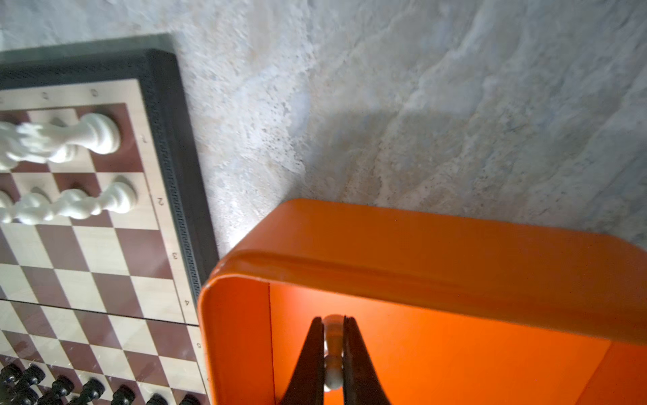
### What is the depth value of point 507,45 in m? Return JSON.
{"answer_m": 0.088}

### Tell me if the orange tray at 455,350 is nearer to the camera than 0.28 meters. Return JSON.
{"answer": true}

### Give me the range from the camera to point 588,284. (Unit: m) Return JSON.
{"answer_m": 0.068}

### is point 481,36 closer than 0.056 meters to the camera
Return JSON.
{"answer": false}

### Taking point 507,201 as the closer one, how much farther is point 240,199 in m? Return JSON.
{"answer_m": 0.024}

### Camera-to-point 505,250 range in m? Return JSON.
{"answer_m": 0.084}

